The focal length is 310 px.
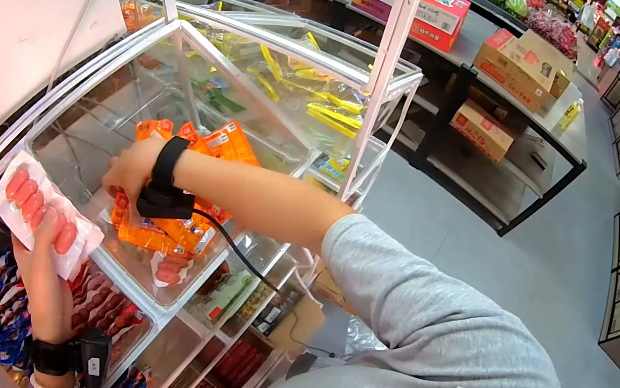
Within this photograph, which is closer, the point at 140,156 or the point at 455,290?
the point at 455,290

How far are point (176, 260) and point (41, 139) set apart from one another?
0.34m

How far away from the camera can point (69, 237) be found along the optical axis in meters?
0.22

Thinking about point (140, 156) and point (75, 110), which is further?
point (75, 110)

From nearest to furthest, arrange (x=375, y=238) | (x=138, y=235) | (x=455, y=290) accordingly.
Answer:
1. (x=455, y=290)
2. (x=375, y=238)
3. (x=138, y=235)

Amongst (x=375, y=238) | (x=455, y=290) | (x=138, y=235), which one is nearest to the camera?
(x=455, y=290)

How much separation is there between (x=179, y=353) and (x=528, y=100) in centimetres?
160.8

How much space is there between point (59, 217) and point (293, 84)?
445 mm

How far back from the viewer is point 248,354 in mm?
929

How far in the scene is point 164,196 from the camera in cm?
32.2

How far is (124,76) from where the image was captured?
0.46 meters

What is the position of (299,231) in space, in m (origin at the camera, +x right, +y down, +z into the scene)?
(-0.012, 0.040, 0.330)

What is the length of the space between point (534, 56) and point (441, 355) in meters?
1.65

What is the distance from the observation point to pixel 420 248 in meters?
1.73

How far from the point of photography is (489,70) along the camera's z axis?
3.796ft

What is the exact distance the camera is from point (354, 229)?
12.38 inches

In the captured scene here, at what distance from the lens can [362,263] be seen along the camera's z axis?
0.939 ft

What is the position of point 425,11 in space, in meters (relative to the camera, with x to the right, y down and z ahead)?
(0.534, -0.814, 1.127)

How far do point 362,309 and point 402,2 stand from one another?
28.8 cm

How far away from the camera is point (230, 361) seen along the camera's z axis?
35.81 inches

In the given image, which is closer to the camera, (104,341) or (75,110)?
(104,341)

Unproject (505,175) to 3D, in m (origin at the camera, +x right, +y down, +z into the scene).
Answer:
(1.288, -0.108, 1.702)

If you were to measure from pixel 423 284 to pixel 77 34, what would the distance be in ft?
1.86
